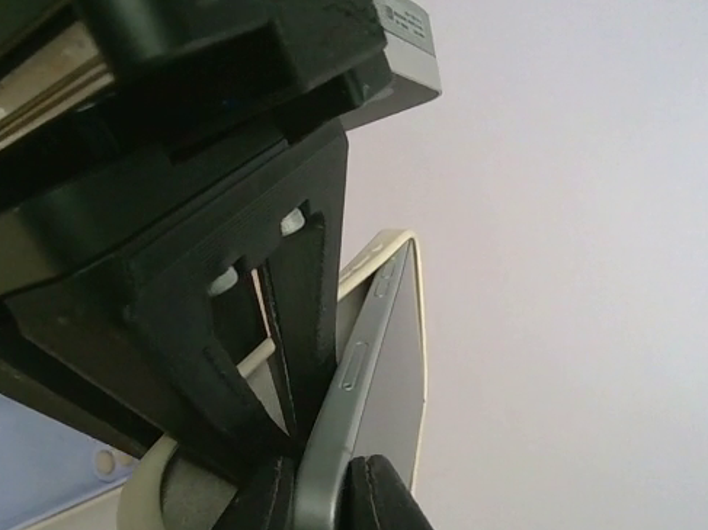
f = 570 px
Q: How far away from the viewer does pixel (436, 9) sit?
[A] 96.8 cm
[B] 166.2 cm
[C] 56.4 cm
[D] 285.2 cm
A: [C]
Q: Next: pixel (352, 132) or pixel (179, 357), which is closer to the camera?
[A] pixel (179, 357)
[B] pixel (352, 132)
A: [A]
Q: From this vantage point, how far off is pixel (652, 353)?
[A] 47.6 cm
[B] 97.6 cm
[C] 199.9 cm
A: [A]
